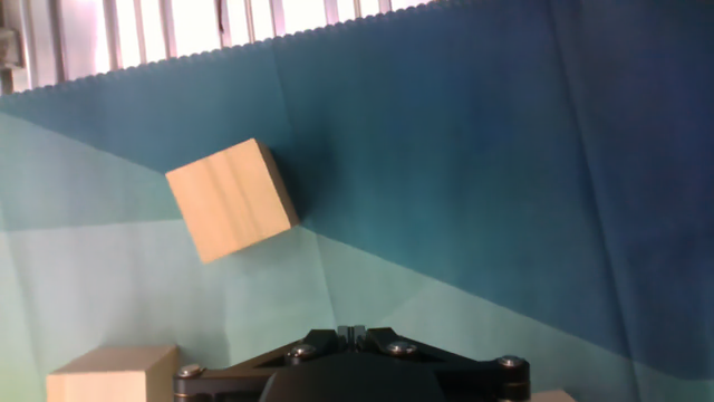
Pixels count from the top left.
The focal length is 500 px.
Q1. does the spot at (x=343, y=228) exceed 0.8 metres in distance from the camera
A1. No.

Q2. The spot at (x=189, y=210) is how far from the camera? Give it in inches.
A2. About 12.1 inches.

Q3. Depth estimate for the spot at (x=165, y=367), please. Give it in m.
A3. About 0.337 metres.

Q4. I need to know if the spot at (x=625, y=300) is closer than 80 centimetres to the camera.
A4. Yes.

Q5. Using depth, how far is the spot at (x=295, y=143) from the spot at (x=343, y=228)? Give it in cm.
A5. About 7.1 centimetres.

